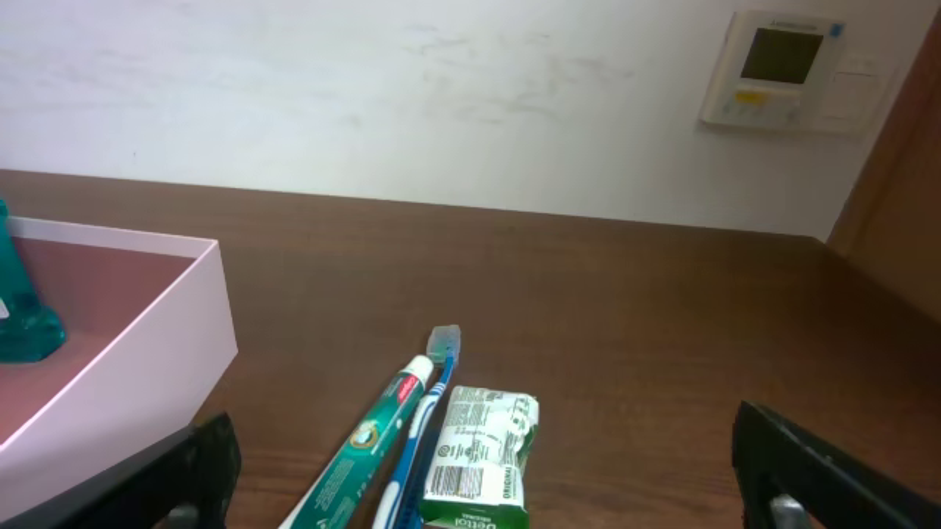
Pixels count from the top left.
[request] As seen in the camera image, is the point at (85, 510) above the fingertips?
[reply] No.
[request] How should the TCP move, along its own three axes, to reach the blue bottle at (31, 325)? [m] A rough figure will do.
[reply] Move 0.28 m left, 0.09 m down and 0.19 m forward.
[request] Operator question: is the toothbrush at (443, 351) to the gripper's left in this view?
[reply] yes
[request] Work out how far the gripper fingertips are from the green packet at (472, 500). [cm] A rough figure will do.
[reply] 16 cm, roughly.
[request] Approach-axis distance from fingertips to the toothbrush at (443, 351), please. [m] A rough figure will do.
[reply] 0.22 m.
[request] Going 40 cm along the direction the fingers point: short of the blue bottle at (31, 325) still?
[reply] no
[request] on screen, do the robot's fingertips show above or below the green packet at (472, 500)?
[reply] In the picture, the robot's fingertips are above the green packet at (472, 500).
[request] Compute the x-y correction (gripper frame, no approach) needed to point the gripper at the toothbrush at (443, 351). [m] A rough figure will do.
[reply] The sideways and vertical offset from the gripper's axis to the toothbrush at (443, 351) is 0.02 m left and 0.14 m down.
